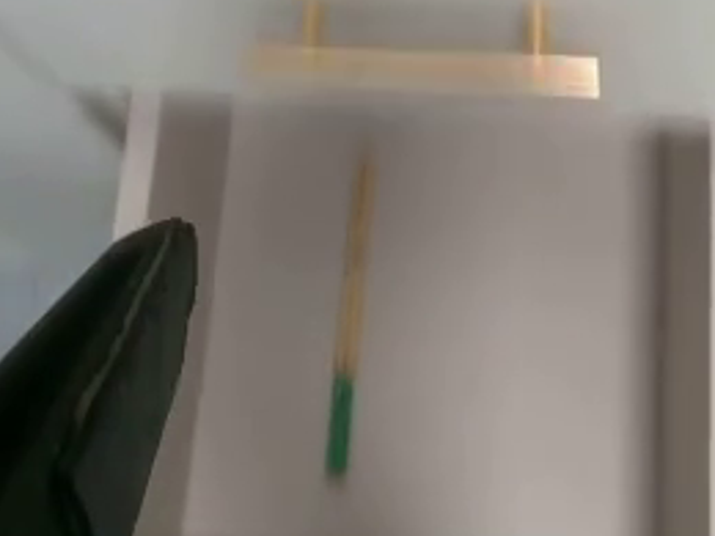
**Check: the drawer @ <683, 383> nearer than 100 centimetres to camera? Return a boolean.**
True

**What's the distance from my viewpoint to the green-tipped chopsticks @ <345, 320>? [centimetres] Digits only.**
65.7

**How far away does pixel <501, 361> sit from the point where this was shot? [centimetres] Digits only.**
63.9

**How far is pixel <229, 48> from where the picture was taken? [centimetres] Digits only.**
40.0

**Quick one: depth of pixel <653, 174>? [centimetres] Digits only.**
64.3

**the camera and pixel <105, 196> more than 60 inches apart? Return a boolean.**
False

